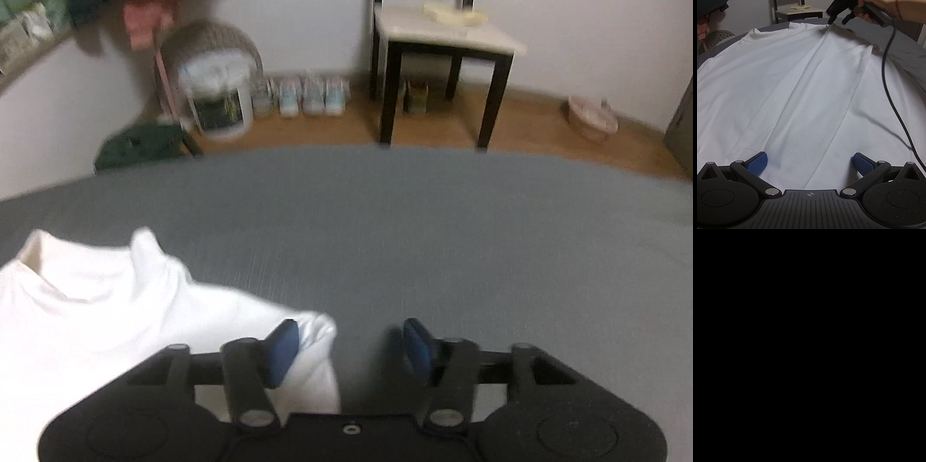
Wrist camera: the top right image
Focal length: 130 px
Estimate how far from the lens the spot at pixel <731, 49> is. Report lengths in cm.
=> About 29.7 centimetres.
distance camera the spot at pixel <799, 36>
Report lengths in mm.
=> 320 millimetres from the camera.
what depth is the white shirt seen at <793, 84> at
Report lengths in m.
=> About 0.200 metres.
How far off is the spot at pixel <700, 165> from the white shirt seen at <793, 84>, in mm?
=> Around 180 millimetres.
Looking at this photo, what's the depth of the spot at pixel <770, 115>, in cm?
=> I'd say 16.6 centimetres.
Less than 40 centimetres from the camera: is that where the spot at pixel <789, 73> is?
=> yes
